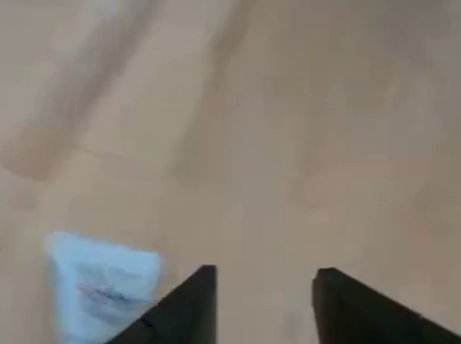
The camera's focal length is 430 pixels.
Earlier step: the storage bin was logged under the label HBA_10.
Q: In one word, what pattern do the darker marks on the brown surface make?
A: Streaks
Q: Up or down in the image to point at the point at (x=101, y=289)?
A: down
Q: Does the end effector need a leftward or rightward shift to align with the point at (x=101, y=289)?
A: left
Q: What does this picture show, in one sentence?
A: It shows a pale blue packet-like item on a light brown surface, with two dark gripper fingers at the bottom of the view.
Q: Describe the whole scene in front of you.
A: A light brown surface with blurry, wood-like darker streaks fills most of the view. A small pale blue packet-like item with some faint markings lies at the lower left. Two dark gripper fingers reach in from the bottom edge.
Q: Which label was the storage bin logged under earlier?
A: It was HBA_10.
Q: Quick one: depth of the point at (x=101, y=289) (m)? Digits only.
A: 0.158
